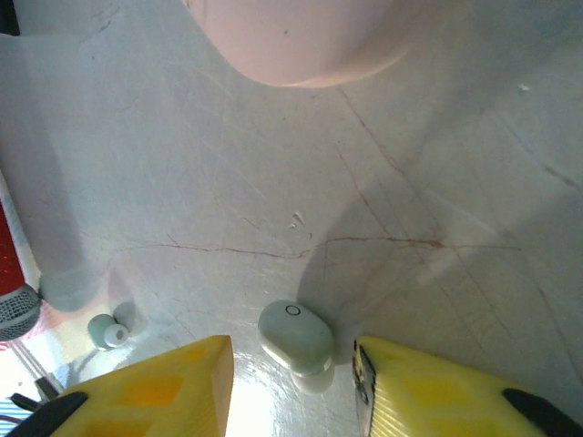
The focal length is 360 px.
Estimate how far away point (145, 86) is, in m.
0.118
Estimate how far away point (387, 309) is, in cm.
8.4
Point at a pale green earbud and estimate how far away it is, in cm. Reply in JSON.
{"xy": [293, 332], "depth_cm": 9.2}
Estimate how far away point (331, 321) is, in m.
0.097
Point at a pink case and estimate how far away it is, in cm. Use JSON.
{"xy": [301, 36], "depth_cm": 5.0}
